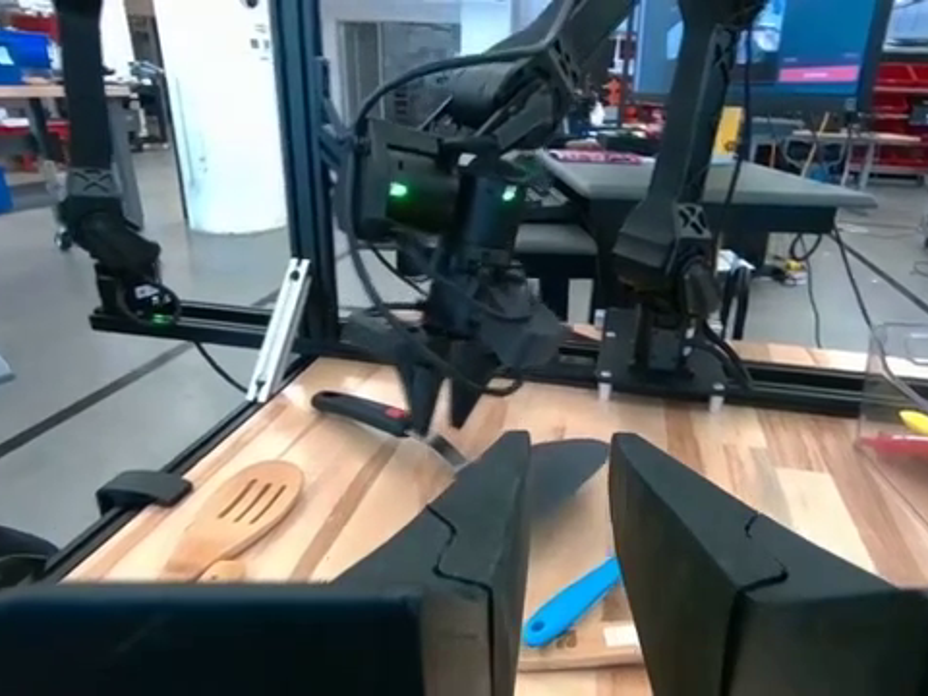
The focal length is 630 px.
Suppose the blue spoon near (565, 608) leans over sideways onto the wooden spoon near (252, 501). Which side of the blue spoon near (565, 608) should be propped, right or left, camera's view?
left
If y grows downward from the top of the photo, does the wooden spoon near (252, 501) have a bigger y than the blue spoon near (565, 608)?
no
To measure how far the wooden spoon near (252, 501) is from the gripper, holding the tape's zero end at the gripper, which way would the tape run as seen from the camera, left or right?
left
